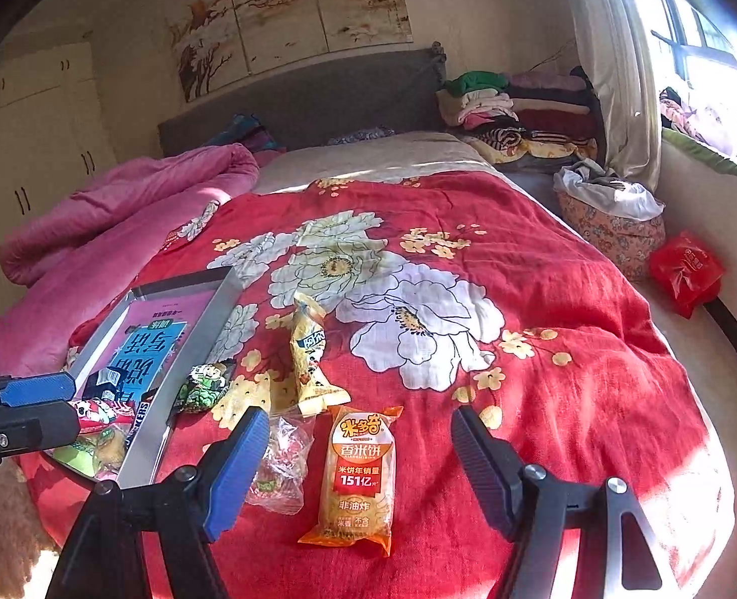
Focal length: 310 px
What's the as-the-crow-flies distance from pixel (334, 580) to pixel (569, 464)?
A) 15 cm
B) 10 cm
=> A
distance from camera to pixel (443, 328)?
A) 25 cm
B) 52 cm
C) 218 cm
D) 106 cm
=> A
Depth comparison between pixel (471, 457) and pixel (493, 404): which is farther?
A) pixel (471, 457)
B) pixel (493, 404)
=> B
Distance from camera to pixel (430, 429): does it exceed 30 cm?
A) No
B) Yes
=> A
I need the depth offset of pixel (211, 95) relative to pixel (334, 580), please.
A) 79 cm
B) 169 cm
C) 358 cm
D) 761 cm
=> B
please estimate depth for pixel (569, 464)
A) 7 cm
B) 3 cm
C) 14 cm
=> C
